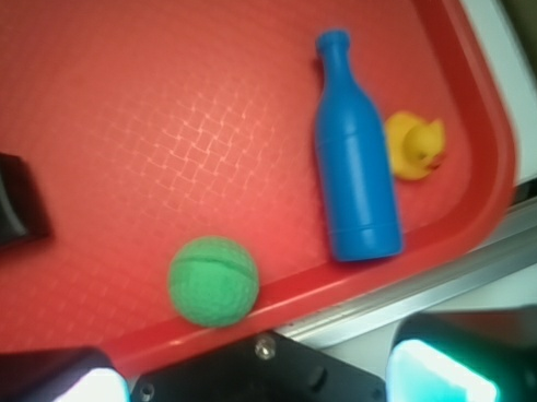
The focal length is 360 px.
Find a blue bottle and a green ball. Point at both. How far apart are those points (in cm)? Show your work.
Blue bottle: pixel (351, 148), depth ≈ 16.2 cm
Green ball: pixel (212, 274), depth ≈ 15.0 cm
Difference across the image ≈ 8.3 cm
Depth difference = 16.2 - 15.0 = 1.2 cm
Straight-line distance = sqrt(difference across the image^2 + depth difference^2) = sqrt(8.3^2 + 1.2^2) = 8.4 cm
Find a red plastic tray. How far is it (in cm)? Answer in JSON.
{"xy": [154, 98], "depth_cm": 18.7}
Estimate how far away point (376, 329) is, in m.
0.194
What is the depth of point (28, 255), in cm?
18.2
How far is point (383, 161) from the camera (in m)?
0.164
